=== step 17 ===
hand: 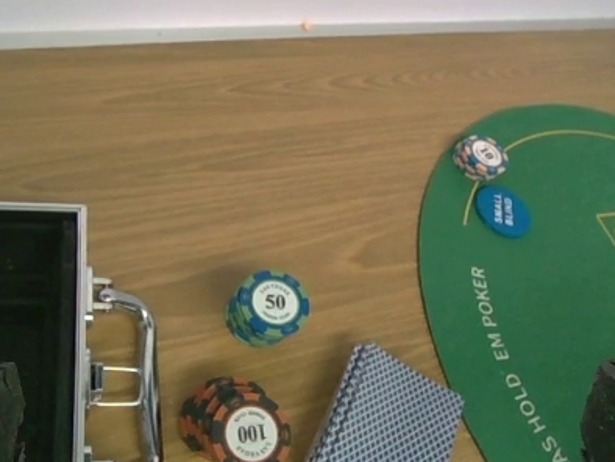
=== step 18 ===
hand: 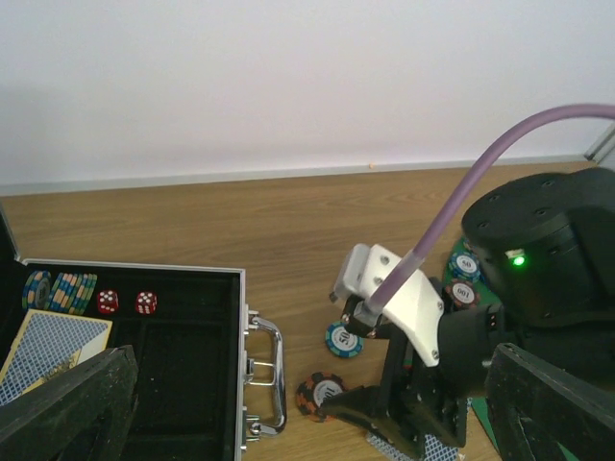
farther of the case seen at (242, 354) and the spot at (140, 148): the spot at (140, 148)
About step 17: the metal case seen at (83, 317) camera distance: 12.5 inches
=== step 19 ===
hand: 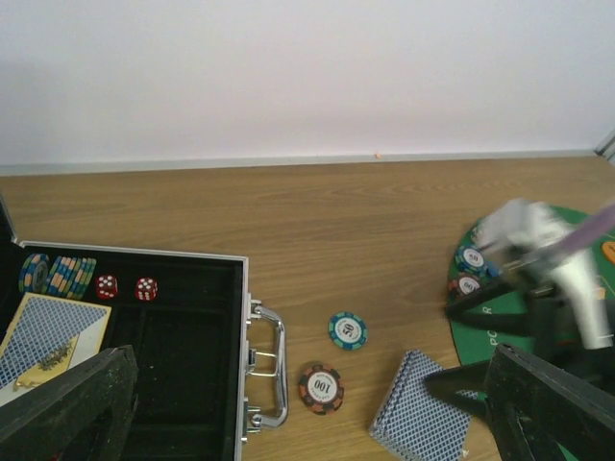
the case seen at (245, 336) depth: 12.8 inches
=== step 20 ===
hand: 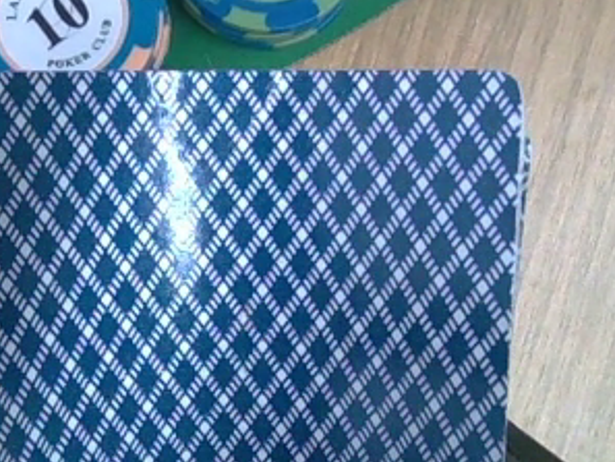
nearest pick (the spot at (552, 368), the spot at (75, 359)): the spot at (75, 359)
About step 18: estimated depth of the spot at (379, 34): 18.0 inches
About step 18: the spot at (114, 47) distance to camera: 15.1 inches
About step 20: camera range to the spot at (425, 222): 3.0 inches
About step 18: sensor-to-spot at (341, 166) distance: 23.6 inches
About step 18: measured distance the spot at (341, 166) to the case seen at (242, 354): 14.3 inches
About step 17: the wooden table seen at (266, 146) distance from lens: 18.3 inches
